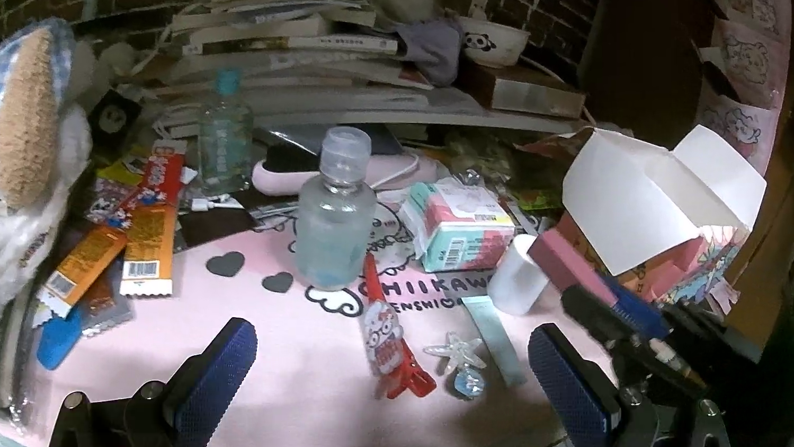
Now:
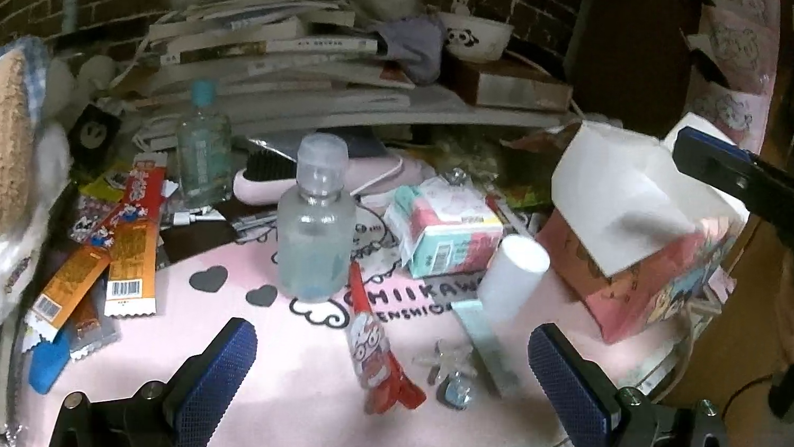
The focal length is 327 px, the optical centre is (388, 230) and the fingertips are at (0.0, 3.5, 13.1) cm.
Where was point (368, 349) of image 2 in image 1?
[381, 336]
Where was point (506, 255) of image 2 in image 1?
[516, 254]
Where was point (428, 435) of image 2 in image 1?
[436, 422]
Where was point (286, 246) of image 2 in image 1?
[305, 235]
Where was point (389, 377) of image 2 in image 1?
[401, 364]
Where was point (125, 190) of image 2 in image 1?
[144, 175]
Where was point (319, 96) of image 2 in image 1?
[339, 92]
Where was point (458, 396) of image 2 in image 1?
[467, 386]
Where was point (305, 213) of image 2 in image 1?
[326, 202]
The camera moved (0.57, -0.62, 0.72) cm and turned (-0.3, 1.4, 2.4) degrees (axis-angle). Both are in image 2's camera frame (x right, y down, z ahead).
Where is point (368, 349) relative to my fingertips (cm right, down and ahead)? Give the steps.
Match in image 1: (381, 336)
Lens distortion: too large to triangulate
Depth ≈ 17.7 cm
Right of the camera ≈ -1.1 cm
Down from the camera ≈ 6.7 cm
From the fingertips = (right, down, depth) − fingertips = (-1.1, 6.7, 17.7) − (0.0, 3.5, 13.1) = (-1.1, 3.2, 4.6) cm
Would closing now pinch that exact spot? no
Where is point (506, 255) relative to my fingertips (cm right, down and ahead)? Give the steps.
Match in image 1: (516, 254)
Lens distortion: small
Without the rotation = (516, 254) rotated by (0.3, -1.4, -2.4) degrees = (508, 247)
Disparity in y = 247 − 255 = -8 px, too small to triangulate
Depth ≈ 21.4 cm
Right of the camera ≈ 8.1 cm
Down from the camera ≈ 1.7 cm
From the fingertips = (right, down, depth) − fingertips = (8.1, 1.7, 21.4) − (0.0, 3.5, 13.1) = (8.1, -1.8, 8.3) cm
Would closing now pinch that exact spot? no
